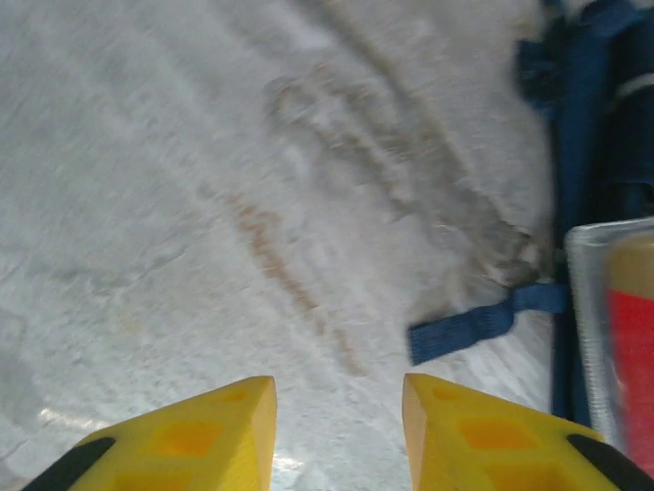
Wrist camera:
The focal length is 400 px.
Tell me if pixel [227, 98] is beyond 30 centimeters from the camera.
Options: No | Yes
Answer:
No
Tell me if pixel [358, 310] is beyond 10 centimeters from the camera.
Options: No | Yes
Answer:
Yes
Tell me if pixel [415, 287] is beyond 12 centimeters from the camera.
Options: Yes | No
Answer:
Yes
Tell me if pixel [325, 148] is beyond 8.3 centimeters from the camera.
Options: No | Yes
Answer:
Yes
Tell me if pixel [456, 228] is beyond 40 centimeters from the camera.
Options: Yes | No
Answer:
No
